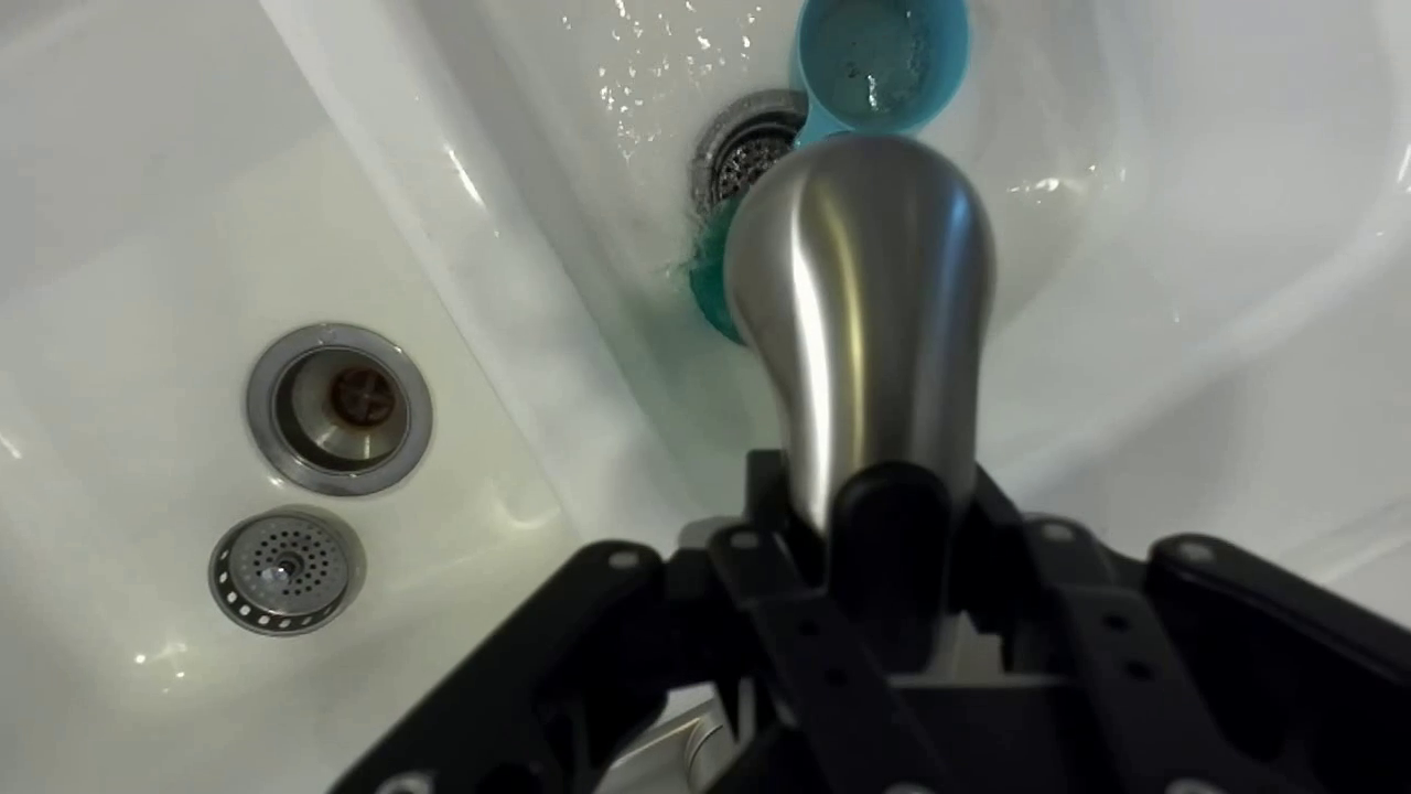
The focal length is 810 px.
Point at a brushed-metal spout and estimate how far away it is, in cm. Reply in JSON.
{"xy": [865, 288], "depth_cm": 14.2}
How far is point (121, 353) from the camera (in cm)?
49.1
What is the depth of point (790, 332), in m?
0.149
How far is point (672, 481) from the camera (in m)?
0.375
